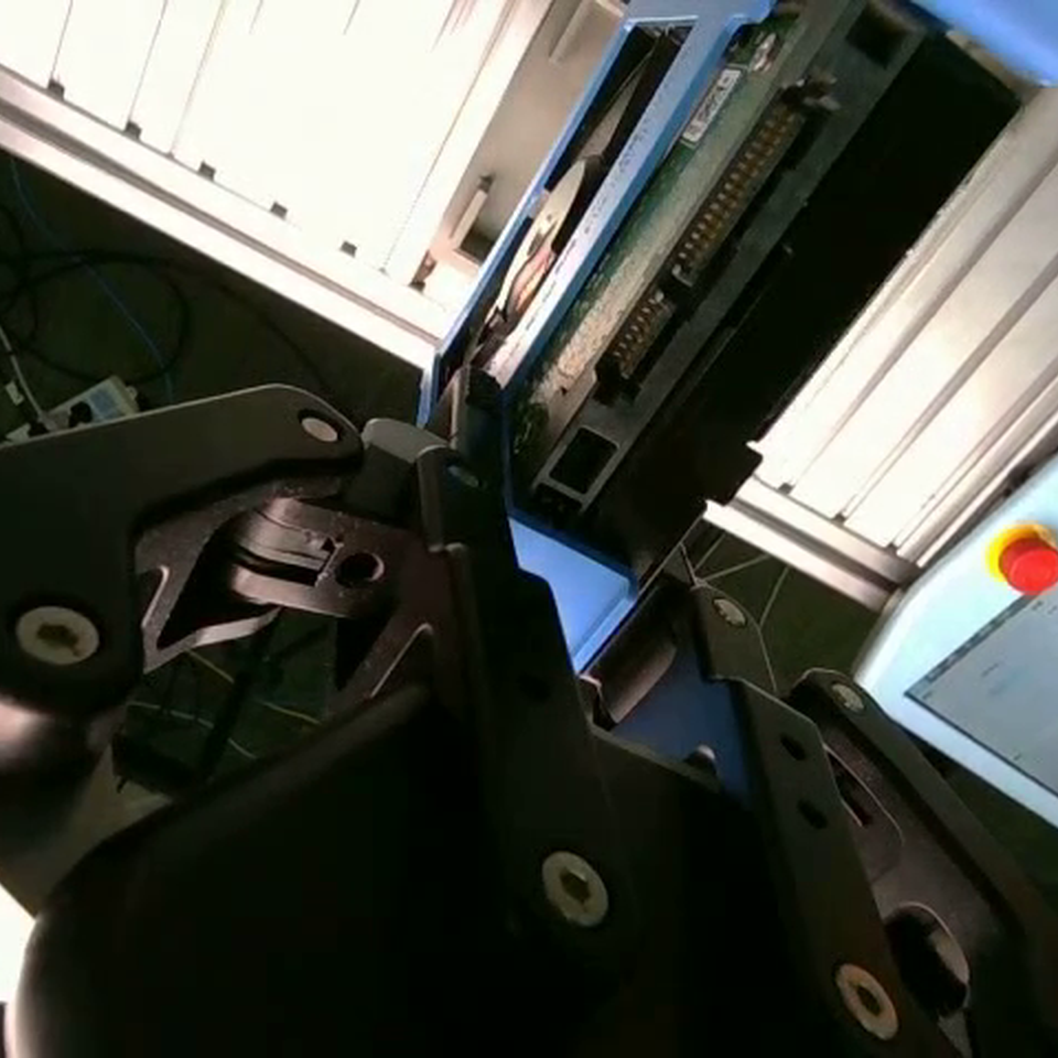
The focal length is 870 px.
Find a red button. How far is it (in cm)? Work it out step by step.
Pixel: (1030, 563)
Opposite edges: (1011, 545), (1052, 585)
Apparent span = sqrt((1052 - 1011)^2 + (585 - 545)^2) = 57 px
Real span ≈ 3.0 cm
Distance from the camera = focal length * real span / apparent span = 870 * 3.0 / 57 = 45.8 cm
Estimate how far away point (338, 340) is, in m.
1.343
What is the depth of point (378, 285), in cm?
46.4
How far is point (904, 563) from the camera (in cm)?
52.8
